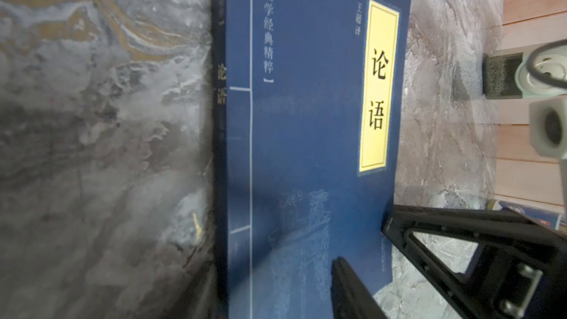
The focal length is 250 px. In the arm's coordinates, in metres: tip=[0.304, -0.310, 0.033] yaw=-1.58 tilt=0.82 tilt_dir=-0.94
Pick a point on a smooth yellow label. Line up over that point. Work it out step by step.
Smooth yellow label: pixel (378, 87)
Where the gripper would land: (265, 263)
Error right in the image ≈ 0.083 m
Error up in the image ≈ 0.073 m
Image right, in the arm's axes = (cos(yaw), sin(yaw)) = (cos(-1.58), sin(-1.58)) = (-0.009, -1.000)
Image up, in the arm's axes = (-sin(yaw), cos(yaw)) = (1.000, -0.009)
Move = error right × image right + error up × image up = 0.083 × (-0.009, -1.000) + 0.073 × (1.000, -0.009) = (0.072, -0.084) m
Goal = tip + move = (0.304, -0.310) + (0.072, -0.084) = (0.376, -0.394) m
Length of the move = √(0.072² + (-0.084)²) = 0.111 m
Lined up to begin with (within 0.02 m)? 0.111 ≥ 0.02, so no
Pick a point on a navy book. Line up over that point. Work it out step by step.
Navy book: pixel (302, 118)
Where the gripper would land: (265, 263)
Error right in the image ≈ 0.020 m
Error up in the image ≈ 0.054 m
Image right, in the arm's axes = (cos(yaw), sin(yaw)) = (cos(-1.58), sin(-1.58)) = (-0.009, -1.000)
Image up, in the arm's axes = (-sin(yaw), cos(yaw)) = (1.000, -0.009)
Move = error right × image right + error up × image up = 0.020 × (-0.009, -1.000) + 0.054 × (1.000, -0.009) = (0.054, -0.020) m
Goal = tip + move = (0.304, -0.310) + (0.054, -0.020) = (0.358, -0.330) m
Length of the move = √(0.054² + (-0.020)²) = 0.058 m
Lined up to begin with (within 0.02 m)? 0.058 ≥ 0.02, so no
